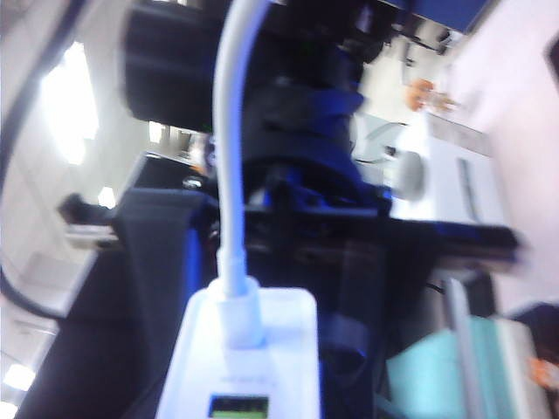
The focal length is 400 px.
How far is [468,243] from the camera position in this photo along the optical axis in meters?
0.154

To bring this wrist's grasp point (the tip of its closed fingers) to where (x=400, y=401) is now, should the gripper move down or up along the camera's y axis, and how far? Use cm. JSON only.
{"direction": "down", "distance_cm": 20.6}

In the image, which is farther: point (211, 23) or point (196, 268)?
point (211, 23)

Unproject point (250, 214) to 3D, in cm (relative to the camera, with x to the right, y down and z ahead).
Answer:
(-1.4, 0.1, 15.2)

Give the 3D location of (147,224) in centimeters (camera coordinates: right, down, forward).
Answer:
(-4.3, 0.4, 12.2)

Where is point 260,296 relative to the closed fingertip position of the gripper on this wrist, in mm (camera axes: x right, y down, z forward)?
(2, -16, 8)

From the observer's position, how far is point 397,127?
0.795 metres

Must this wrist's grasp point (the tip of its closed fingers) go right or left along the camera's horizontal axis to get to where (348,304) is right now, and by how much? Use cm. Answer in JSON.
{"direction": "right", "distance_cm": 3.1}

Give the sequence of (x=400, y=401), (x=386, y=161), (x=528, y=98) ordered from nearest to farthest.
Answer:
(x=400, y=401) → (x=528, y=98) → (x=386, y=161)

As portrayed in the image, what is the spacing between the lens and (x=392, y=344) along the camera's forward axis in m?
0.622

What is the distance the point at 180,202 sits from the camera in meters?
0.127

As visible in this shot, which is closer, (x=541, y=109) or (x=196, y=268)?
(x=196, y=268)

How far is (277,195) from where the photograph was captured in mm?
153

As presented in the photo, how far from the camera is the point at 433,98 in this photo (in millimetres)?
708

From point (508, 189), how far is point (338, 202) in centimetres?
51.3

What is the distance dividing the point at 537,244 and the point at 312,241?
45.6 centimetres

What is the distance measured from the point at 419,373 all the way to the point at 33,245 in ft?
12.018

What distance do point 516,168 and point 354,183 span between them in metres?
0.517

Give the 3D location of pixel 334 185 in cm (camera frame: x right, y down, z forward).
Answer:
(2.0, -1.0, 16.2)

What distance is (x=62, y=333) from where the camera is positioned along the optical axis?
0.359m

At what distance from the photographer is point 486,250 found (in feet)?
0.497

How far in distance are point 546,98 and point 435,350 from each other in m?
0.381

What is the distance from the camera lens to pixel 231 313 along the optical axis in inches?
3.52

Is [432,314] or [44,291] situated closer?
[432,314]

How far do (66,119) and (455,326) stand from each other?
382.4 centimetres

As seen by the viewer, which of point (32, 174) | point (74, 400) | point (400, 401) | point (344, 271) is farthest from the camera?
point (32, 174)

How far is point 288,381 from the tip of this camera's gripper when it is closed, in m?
0.013
